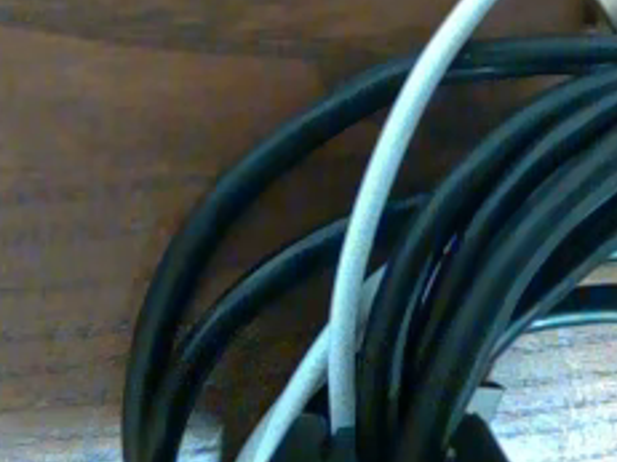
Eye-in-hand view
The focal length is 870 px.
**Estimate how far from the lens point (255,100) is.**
Maybe 4 inches.

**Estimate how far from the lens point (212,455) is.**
Maybe 4 inches.

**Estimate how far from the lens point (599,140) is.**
Maybe 3 inches.

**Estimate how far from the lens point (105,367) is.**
Maybe 4 inches.

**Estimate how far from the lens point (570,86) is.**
Maybe 4 inches.

